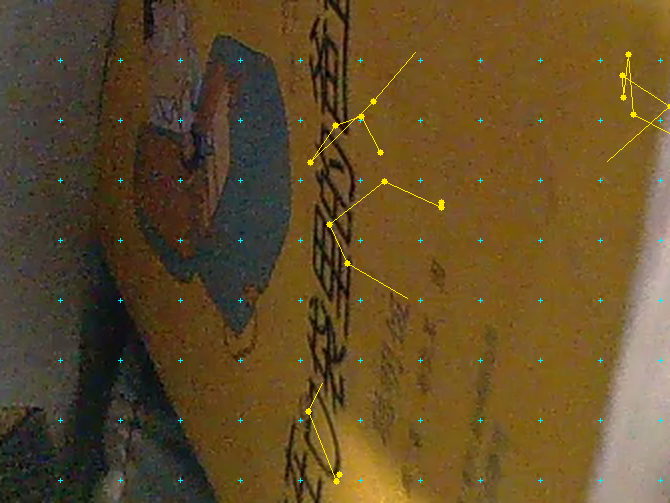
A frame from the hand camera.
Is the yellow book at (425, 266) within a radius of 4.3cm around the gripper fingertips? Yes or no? Yes.
